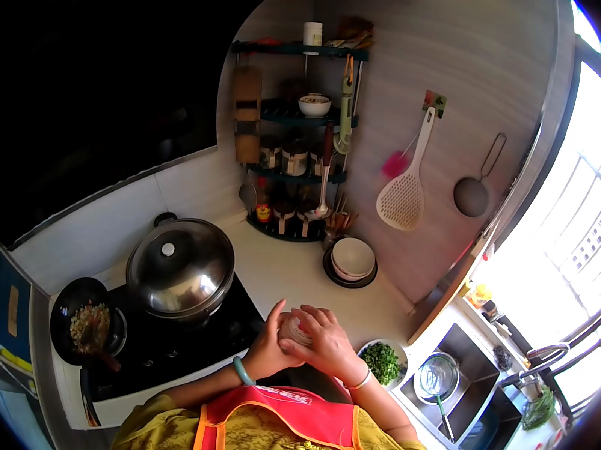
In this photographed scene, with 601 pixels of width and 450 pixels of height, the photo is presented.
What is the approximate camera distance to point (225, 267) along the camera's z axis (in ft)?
2.02

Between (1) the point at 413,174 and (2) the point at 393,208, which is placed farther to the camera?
(2) the point at 393,208

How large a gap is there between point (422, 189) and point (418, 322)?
527 millimetres

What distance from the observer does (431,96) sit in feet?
1.34

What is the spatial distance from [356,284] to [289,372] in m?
0.77

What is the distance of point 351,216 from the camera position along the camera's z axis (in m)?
0.82

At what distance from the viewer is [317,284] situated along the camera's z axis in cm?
83.1

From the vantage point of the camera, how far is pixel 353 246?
0.78 meters

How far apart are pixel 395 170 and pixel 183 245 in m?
0.63

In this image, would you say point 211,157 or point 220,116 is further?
point 211,157

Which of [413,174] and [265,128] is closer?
[413,174]

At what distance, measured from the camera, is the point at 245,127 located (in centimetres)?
59.1

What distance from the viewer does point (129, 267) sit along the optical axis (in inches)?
21.98

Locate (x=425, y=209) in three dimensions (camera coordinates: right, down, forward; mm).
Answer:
(341, -40, 561)

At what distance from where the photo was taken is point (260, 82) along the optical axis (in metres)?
0.50

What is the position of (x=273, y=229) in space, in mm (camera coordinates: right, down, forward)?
(-115, 21, 996)

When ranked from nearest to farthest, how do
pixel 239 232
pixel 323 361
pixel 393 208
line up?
pixel 323 361
pixel 393 208
pixel 239 232

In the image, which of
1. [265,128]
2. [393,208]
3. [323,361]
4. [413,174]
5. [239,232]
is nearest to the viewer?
[323,361]

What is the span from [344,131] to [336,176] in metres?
0.21

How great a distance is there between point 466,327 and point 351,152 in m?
0.87

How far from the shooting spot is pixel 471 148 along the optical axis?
1.318 ft

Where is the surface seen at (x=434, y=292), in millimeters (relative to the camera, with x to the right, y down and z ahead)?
(540, 274, 787)

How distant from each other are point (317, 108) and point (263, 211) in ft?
1.59
